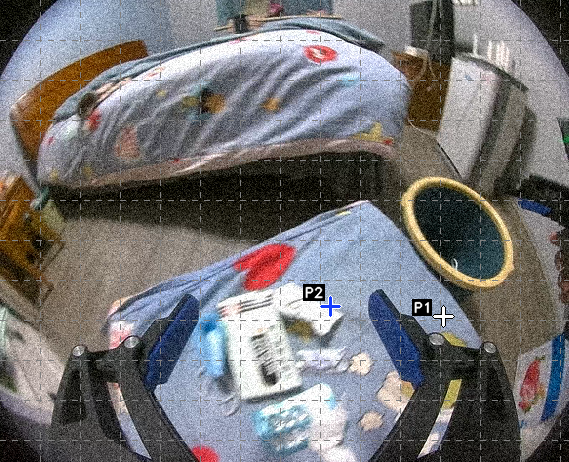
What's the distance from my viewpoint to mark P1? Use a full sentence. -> Judging by eye, mark P1 is 23 cm from the camera.
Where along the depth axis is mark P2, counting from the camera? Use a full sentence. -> Mark P2 sits 27 cm from the camera.
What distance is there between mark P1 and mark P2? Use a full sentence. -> Measured in 3D, the distance from mark P1 to mark P2 is 17 cm.
